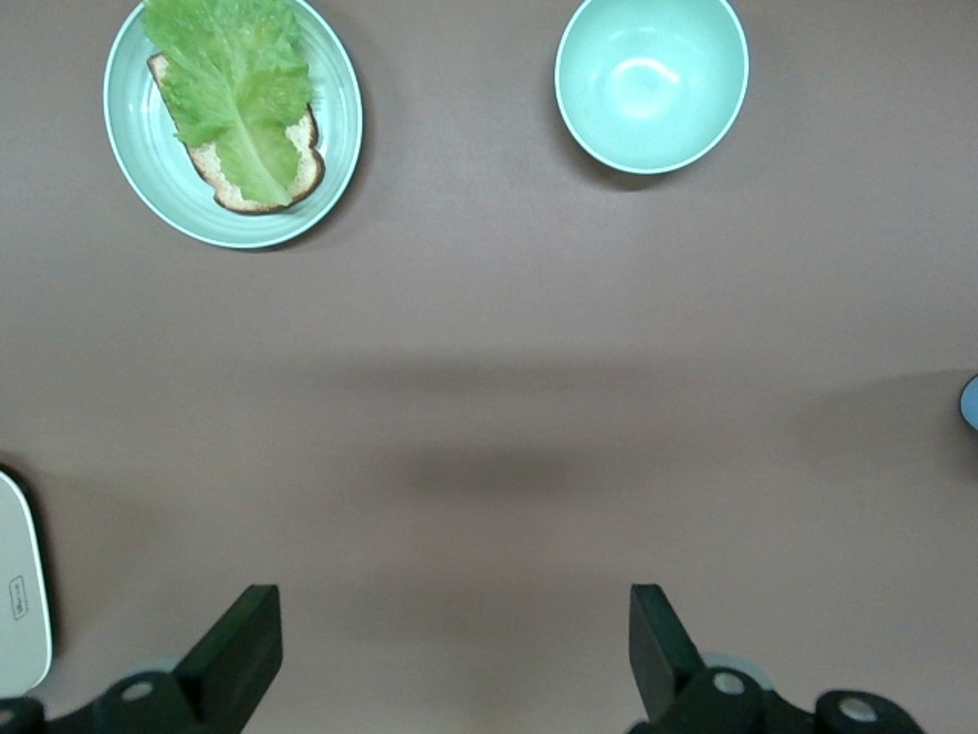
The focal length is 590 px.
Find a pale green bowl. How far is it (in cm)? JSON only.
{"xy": [650, 77], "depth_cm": 44.9}
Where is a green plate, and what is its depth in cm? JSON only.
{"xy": [155, 161], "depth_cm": 46.8}
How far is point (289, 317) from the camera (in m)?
0.504
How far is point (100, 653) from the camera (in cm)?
57.6
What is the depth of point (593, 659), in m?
0.566
